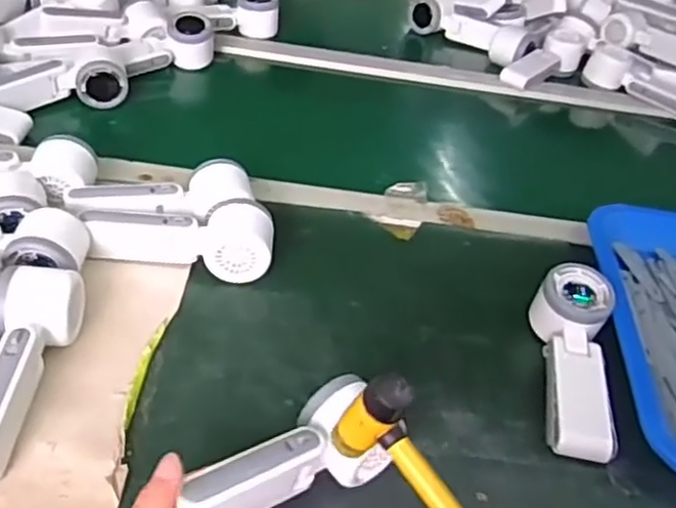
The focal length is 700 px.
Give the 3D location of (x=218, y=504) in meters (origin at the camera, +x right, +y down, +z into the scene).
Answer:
(-0.070, 0.145, 0.406)

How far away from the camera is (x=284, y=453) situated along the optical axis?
431mm

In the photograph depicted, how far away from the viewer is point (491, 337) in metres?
0.628

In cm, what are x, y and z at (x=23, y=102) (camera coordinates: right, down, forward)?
(-35.3, -16.9, 77.6)

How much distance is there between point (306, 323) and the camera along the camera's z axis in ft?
1.946

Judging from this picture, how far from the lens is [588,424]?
1.726ft

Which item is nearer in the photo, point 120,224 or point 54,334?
point 54,334

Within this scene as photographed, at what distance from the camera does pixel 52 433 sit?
0.476 meters

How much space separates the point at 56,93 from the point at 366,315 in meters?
0.462

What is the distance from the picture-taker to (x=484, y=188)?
207.2 centimetres

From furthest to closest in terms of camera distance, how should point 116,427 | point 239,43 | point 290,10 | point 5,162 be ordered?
point 290,10 > point 239,43 > point 5,162 > point 116,427

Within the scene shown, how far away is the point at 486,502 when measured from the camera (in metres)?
0.493

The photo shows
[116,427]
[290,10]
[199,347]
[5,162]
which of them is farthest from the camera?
[290,10]

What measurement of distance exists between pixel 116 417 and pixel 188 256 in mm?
171

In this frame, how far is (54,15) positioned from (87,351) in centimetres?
51.2

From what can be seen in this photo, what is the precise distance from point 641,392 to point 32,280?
0.468 metres

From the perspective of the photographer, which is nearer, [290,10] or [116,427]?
[116,427]

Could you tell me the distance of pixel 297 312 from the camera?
599 mm

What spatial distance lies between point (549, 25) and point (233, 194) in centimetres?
73.1

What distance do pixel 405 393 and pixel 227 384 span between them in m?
0.221

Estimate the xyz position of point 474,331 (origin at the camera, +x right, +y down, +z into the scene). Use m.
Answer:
(0.121, 0.069, 0.631)

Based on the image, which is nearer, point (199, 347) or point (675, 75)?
point (199, 347)

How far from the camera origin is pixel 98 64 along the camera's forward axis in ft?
2.607
